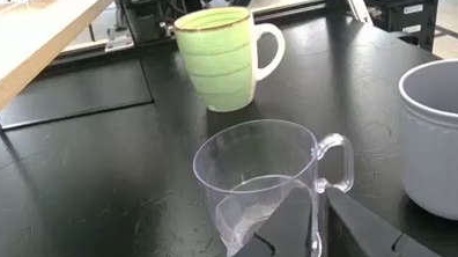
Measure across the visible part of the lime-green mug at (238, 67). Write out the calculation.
Actual span ≈ 11.1 cm
Edges: (219, 8), (250, 101)
Apparent span = √((250 - 219)² + (101 - 8)²) = 98 px
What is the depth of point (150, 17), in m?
0.672
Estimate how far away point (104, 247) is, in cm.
27.9
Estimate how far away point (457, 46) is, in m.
2.642
